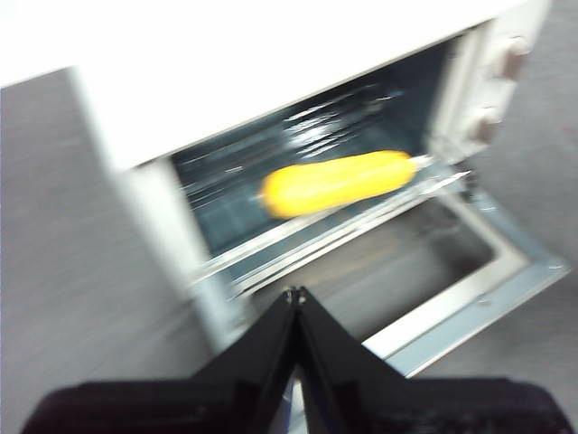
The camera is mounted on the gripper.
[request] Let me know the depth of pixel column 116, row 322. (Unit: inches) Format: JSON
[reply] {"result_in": 15.7}
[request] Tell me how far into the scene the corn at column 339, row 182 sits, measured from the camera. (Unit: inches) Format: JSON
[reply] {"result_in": 13.7}
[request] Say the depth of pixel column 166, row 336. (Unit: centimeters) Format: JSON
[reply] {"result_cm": 38.6}
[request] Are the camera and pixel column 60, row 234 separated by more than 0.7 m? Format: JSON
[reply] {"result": false}
